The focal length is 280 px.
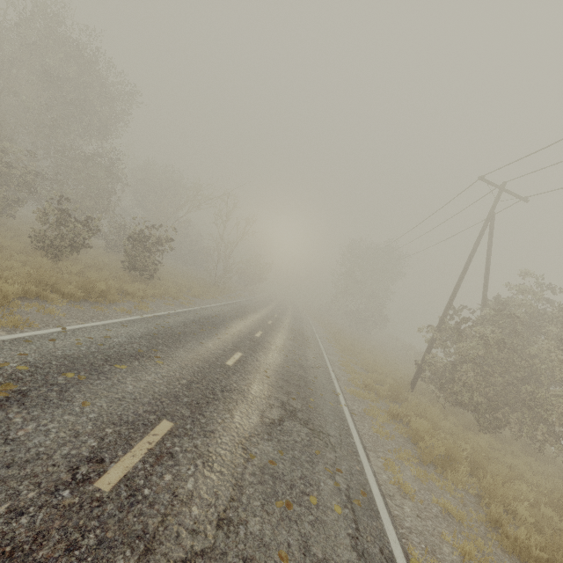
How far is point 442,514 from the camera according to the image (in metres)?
5.26

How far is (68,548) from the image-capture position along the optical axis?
90.6 inches

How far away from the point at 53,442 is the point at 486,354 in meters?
14.1

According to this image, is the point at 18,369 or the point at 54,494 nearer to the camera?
the point at 54,494

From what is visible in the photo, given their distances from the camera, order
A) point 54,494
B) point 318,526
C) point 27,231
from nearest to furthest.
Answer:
point 54,494 < point 318,526 < point 27,231

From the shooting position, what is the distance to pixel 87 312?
8.54 metres

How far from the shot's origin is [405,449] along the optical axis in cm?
712

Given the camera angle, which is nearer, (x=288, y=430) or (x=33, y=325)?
(x=288, y=430)

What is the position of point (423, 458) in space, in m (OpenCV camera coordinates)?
(3.55, 4.43, 7.04)

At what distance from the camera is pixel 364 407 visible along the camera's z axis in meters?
9.64

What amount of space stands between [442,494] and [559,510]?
14.1ft

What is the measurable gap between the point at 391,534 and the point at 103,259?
62.2ft

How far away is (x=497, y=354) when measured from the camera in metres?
12.2

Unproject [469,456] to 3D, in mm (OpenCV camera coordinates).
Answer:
(5655, 5258, 8477)

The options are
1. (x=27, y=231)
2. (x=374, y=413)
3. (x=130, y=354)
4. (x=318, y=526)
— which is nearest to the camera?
(x=318, y=526)

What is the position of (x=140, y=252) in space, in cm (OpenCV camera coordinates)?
(-768, -160, 1531)

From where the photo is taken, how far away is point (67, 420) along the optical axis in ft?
12.0

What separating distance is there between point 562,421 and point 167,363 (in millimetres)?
12747

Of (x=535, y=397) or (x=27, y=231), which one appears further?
(x=27, y=231)

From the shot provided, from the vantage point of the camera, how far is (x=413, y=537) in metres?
4.33

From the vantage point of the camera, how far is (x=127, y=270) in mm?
17047

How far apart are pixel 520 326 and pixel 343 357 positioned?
8.82m

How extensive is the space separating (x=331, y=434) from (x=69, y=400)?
502 centimetres
